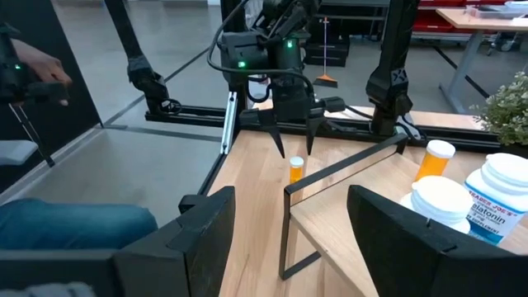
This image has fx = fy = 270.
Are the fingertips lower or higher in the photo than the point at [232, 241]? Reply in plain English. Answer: In the photo, the fingertips appear higher than the point at [232, 241].
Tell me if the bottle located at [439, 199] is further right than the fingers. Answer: yes
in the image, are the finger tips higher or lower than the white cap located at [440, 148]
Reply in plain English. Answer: The finger tips are lower in the image.
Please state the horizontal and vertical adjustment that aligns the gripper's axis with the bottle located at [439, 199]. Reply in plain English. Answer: Aligning the claw with the bottle located at [439, 199] in the gripper frame takes 0.121m right and 0.050m down.
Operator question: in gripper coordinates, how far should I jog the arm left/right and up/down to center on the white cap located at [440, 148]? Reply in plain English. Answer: The in-plane displacement from the gripper axis to the white cap located at [440, 148] amounts to 0.180m right and 0.044m down.
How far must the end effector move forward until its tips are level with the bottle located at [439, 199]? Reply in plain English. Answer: Counting only the direction the gripper points, the bottle located at [439, 199] is ahead of the jaw tips by 0.079m.
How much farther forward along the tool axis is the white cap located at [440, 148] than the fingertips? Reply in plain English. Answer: Only counting the approach direction, the white cap located at [440, 148] is forward of the fingertip plane by 0.173m.
